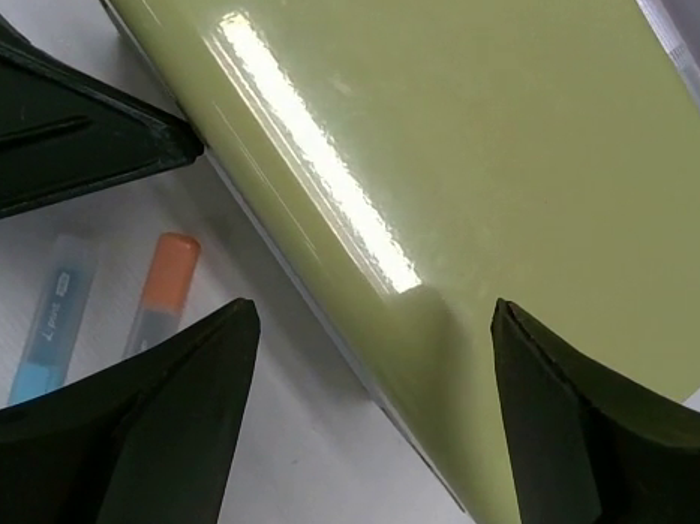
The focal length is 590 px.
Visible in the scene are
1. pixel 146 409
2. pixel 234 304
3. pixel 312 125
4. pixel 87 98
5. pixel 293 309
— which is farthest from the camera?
pixel 293 309

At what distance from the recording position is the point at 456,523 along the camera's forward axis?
39.2cm

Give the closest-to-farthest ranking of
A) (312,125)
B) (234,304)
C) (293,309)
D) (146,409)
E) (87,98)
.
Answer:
1. (146,409)
2. (234,304)
3. (312,125)
4. (87,98)
5. (293,309)

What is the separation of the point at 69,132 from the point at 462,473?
0.172m

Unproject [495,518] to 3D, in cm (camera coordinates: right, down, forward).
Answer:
(4.6, 8.0, 18.2)

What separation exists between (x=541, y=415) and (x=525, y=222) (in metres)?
0.089

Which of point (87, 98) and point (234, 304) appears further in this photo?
point (87, 98)

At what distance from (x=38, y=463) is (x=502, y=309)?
0.105 meters

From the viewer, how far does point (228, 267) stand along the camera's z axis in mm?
369

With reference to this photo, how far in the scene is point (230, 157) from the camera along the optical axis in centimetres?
17.2

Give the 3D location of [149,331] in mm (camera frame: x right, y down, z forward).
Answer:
(-116, 40, 351)

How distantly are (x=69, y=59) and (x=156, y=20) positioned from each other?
0.225m

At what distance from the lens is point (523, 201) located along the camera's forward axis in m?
0.179

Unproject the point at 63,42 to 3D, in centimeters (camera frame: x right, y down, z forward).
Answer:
(-16.8, -12.9, 35.4)

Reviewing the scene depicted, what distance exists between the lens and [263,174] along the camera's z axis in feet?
0.560

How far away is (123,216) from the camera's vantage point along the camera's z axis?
36.0 cm

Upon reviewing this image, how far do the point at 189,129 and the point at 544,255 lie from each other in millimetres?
135

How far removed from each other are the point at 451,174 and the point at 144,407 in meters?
0.117

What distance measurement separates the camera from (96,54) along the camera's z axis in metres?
0.356

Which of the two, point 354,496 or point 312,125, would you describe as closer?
point 312,125

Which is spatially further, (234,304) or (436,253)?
(436,253)

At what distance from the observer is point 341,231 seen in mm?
172

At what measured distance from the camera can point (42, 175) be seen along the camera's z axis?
0.677ft
